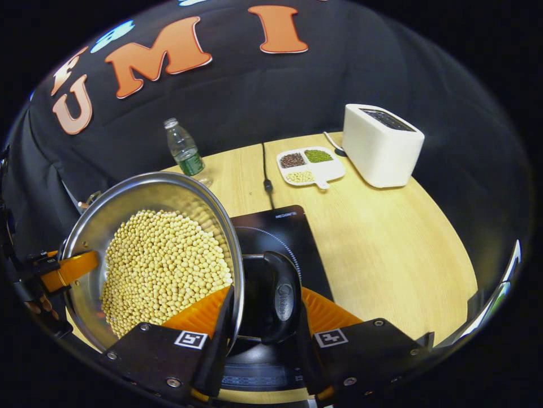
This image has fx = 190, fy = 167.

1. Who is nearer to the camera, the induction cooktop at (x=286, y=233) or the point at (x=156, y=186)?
The point at (x=156, y=186)
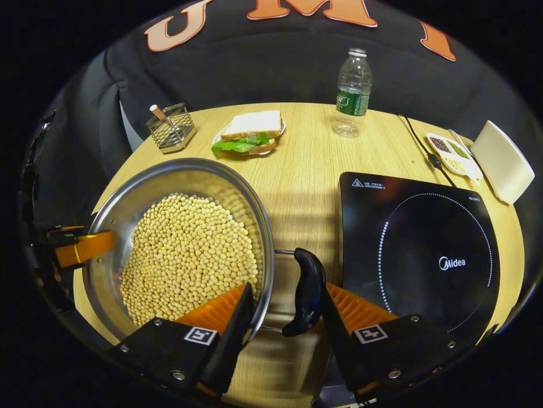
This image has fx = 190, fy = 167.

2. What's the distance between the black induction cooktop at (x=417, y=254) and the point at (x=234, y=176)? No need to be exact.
8 inches
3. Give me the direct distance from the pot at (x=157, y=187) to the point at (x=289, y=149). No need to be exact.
9 inches
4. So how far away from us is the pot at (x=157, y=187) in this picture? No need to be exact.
8 inches
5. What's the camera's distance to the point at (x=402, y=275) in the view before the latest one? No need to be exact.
8 inches
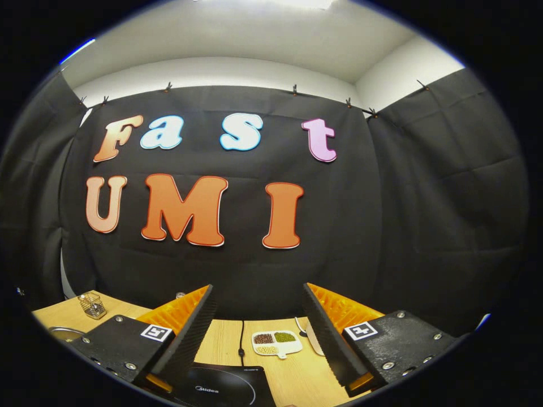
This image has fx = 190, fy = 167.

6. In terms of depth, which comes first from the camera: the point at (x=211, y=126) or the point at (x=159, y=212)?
The point at (x=159, y=212)
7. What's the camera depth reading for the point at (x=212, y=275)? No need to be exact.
25 inches
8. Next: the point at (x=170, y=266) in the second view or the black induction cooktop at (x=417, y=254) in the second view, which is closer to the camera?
The black induction cooktop at (x=417, y=254) in the second view
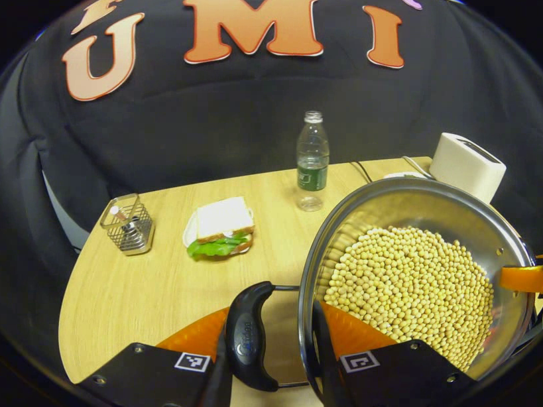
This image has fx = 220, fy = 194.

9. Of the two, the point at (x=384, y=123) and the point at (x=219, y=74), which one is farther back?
The point at (x=384, y=123)
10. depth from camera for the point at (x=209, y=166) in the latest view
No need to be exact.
21 inches
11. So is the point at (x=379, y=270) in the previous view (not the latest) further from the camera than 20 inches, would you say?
Yes
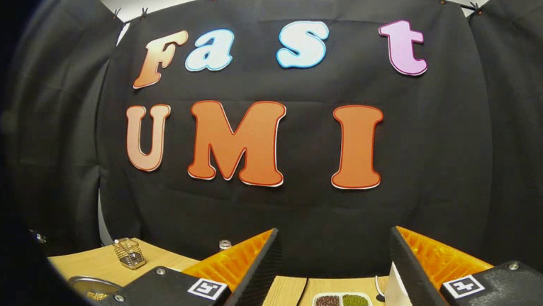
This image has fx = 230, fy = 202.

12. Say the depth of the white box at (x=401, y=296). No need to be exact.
11 inches
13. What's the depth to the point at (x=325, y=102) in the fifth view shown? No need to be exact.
27 inches
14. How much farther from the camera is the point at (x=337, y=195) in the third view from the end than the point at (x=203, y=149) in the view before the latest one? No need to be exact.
11 inches
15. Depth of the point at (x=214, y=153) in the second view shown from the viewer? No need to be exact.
11 inches
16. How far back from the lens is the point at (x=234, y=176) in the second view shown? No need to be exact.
7 inches
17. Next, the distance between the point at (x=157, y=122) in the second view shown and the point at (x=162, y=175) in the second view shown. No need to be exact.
8 inches
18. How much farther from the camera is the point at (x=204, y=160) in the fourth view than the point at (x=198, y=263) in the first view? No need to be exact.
14 inches
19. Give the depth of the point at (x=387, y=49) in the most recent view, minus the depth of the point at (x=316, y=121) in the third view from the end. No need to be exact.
-7 inches
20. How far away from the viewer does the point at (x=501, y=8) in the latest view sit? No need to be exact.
14 inches
